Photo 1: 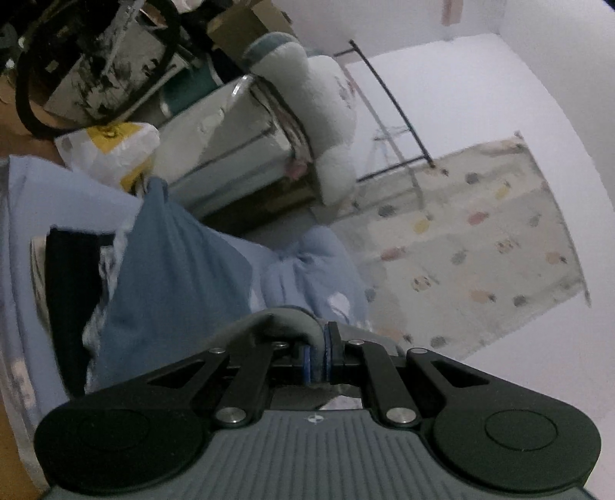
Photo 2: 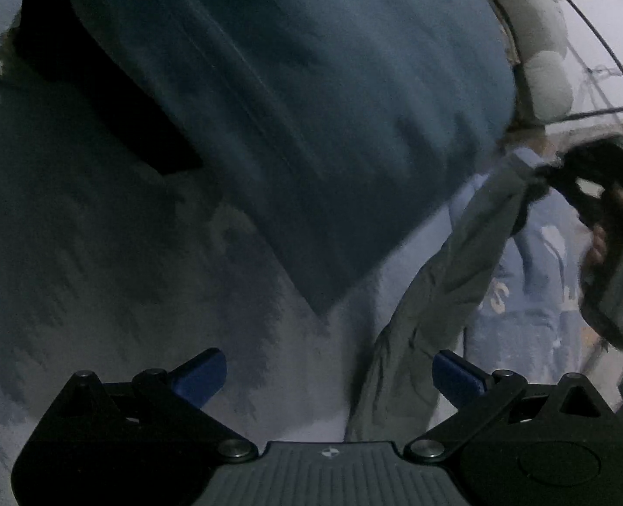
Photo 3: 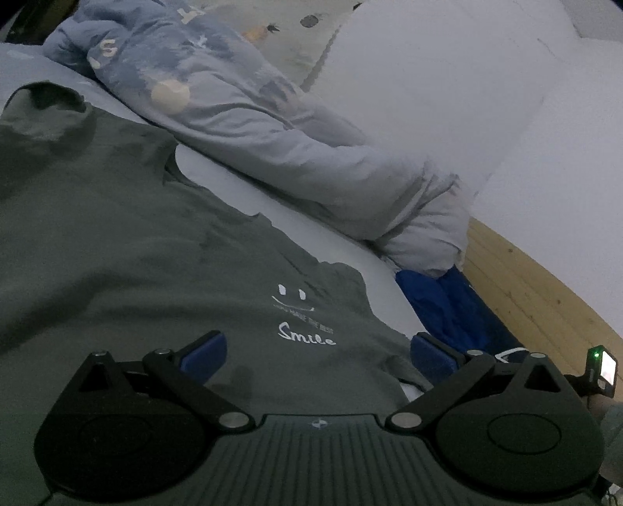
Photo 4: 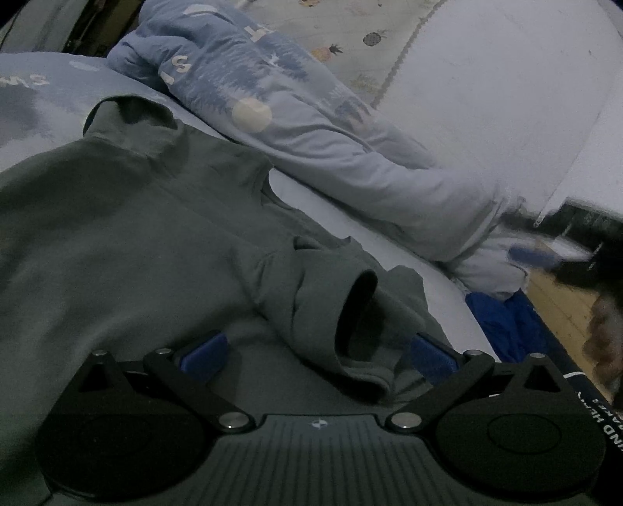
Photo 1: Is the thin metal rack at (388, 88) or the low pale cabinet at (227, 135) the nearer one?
low pale cabinet

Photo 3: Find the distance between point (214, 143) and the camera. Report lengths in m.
0.43

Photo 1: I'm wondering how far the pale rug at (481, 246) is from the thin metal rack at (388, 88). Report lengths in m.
1.07

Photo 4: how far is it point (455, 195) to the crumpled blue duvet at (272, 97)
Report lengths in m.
0.44

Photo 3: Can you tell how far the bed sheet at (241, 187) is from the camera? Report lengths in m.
0.45

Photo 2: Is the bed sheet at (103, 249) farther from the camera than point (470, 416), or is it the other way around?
bed sheet at (103, 249)

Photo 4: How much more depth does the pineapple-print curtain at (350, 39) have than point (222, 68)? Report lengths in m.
0.46

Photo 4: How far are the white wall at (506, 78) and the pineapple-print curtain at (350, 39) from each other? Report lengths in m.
0.68

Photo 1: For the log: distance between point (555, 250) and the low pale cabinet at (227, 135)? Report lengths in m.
1.74

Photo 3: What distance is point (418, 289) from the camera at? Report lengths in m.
0.69

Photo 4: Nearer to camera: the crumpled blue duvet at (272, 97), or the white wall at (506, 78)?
crumpled blue duvet

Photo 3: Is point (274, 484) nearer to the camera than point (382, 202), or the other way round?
point (274, 484)

